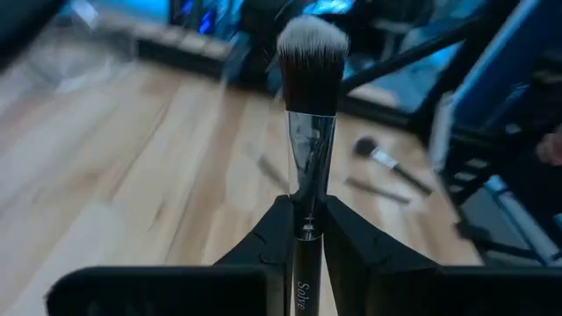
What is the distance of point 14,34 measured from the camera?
39.3 cm

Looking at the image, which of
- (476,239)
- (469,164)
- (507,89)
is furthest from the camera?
(507,89)

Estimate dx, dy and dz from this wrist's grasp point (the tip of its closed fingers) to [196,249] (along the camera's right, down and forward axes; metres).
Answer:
(-0.099, 0.072, 0.181)

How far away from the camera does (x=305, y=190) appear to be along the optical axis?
94mm

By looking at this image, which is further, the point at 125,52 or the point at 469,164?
the point at 469,164

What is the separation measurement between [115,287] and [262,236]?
40 millimetres

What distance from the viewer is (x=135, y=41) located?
0.55 meters

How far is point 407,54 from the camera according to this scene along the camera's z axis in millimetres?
509

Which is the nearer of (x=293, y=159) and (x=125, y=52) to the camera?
(x=293, y=159)

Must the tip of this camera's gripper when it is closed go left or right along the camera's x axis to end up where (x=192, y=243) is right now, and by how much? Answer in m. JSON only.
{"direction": "left", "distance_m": 0.104}

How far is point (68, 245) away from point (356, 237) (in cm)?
29.3

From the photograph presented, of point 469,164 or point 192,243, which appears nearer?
point 192,243

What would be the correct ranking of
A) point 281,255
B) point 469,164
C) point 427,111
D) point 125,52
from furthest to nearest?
point 469,164
point 427,111
point 125,52
point 281,255

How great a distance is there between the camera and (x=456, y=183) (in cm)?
68.1

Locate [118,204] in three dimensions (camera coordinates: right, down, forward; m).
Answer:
(-0.177, 0.047, 0.304)

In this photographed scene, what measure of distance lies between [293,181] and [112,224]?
0.27 m

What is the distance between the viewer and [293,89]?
8.3 centimetres

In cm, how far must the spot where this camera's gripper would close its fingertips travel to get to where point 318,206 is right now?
1.4

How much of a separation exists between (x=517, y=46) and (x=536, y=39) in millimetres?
137

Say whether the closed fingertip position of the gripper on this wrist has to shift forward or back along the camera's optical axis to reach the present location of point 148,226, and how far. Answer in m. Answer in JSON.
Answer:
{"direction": "forward", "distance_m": 0.185}

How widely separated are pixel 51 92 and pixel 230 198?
30.9 cm

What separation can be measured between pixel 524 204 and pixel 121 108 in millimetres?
2599

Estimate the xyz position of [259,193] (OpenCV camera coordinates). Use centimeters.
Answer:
(-3.0, 4.3, 37.0)

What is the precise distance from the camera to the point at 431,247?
38.1cm

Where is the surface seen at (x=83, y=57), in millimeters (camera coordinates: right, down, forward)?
(-306, -159, 433)

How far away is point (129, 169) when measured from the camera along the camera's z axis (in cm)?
34.0

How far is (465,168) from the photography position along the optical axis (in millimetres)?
651
